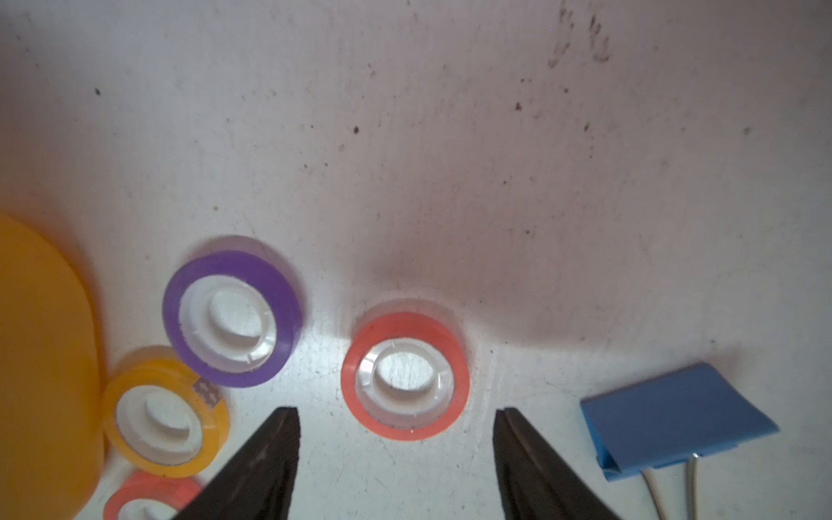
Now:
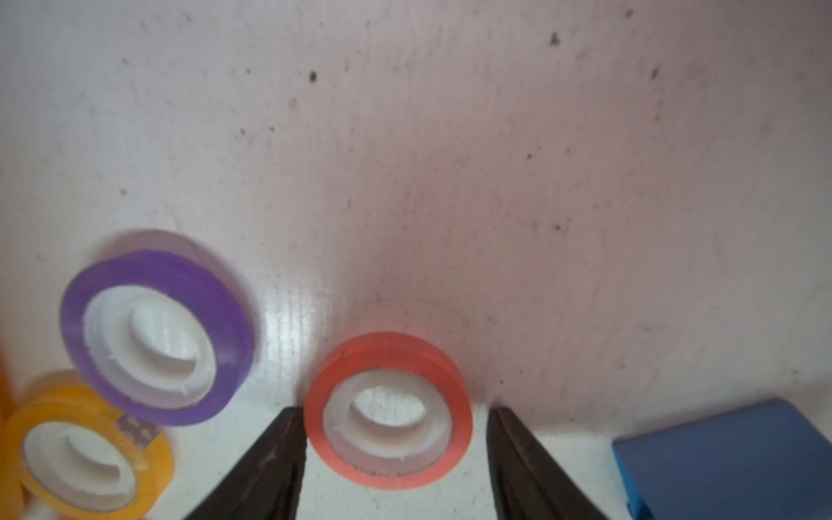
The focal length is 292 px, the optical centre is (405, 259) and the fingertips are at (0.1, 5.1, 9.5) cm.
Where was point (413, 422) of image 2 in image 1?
[423, 386]
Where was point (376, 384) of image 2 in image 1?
[396, 351]
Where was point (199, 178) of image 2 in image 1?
[272, 198]
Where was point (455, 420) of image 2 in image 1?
[456, 383]
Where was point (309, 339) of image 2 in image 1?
[344, 317]
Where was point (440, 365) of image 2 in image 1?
[445, 335]
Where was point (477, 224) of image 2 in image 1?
[469, 230]
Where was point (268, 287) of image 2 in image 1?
[316, 278]
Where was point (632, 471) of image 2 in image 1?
[597, 425]
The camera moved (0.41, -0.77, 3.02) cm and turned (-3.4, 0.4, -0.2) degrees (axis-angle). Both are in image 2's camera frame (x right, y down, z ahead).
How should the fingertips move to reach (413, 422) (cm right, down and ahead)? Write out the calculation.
In image 1: (423, 386)
Lens distortion: small
Corrected for the turn = (423, 386) rotated by (3.4, -0.4, 0.2) degrees = (420, 366)
Shift in y = 366 - 422 = -56 px
Pixels from centre = 366 - 259 = 107 px
Depth = (focal length × move down - pixels from centre × move ahead) / shift = (292 × (-0.77) - 107 × 3.02) / (-56) = (-224.84 - 323.14) / (-56) = -547.98 / (-56) = 9.8 cm
Right of the camera ≈ 0.3 cm
Down from the camera ≈ 5.1 cm
Offset = (right, down, depth) - fingertips = (0.3, 5.1, 9.8) - (0.1, 5.1, 9.5) = (0.2, 0.0, 0.3) cm
Between the fingers? yes
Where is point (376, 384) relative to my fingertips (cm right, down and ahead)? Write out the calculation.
In image 1: (396, 351)
Lens distortion: small
Corrected for the turn = (396, 351) rotated by (3.4, -0.4, 0.2) degrees = (394, 332)
Shift in y = 332 - 384 = -52 px
Pixels from centre = 332 - 259 = 73 px
Depth = (focal length × move down - pixels from centre × move ahead) / shift = (292 × (-0.77) - 73 × 3.02) / (-52) = (-224.84 - 220.46) / (-52) = -445.3 / (-52) = 8.6 cm
Right of the camera ≈ -0.8 cm
Down from the camera ≈ 3.4 cm
Offset = (right, down, depth) - fingertips = (-0.8, 3.4, 8.6) - (0.1, 5.1, 9.5) = (-0.9, -1.7, -0.9) cm
Between the fingers? no
